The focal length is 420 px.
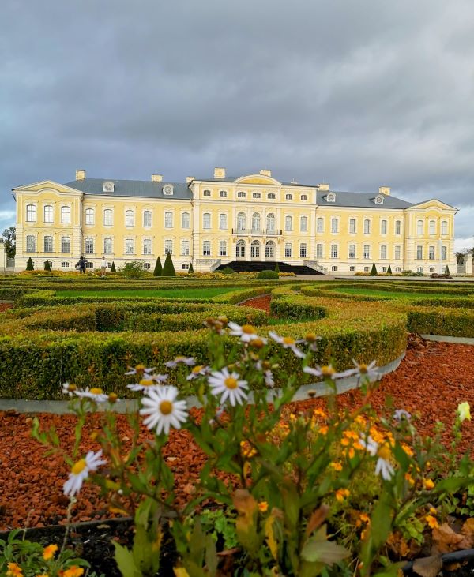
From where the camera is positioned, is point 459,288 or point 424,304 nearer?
point 424,304

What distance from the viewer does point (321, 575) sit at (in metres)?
1.60

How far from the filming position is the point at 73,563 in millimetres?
1689

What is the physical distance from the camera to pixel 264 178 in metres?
45.4

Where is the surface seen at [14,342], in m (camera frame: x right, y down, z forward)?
(-1.90, 0.46, 3.59)

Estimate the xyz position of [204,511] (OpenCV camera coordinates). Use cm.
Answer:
(-16, 107, 201)

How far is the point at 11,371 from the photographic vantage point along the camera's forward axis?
3.54 m

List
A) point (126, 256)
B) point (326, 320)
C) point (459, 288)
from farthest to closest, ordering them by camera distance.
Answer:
1. point (126, 256)
2. point (459, 288)
3. point (326, 320)

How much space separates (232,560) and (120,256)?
4491 centimetres

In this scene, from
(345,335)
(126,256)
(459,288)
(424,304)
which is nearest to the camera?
(345,335)

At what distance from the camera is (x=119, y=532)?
203 cm

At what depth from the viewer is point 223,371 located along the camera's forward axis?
1279mm

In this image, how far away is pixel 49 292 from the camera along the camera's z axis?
9859 millimetres

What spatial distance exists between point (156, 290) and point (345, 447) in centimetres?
1239

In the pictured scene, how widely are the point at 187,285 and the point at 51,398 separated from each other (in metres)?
11.9

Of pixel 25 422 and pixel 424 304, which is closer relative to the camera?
pixel 25 422

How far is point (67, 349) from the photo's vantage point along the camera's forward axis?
356cm

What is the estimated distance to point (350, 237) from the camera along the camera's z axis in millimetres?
49000

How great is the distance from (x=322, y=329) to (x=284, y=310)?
367 cm

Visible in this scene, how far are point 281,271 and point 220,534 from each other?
39429 mm

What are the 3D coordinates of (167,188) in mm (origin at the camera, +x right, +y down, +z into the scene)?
(-7590, -11016, 46250)

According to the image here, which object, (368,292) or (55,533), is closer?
(55,533)

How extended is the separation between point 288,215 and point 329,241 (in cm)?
587
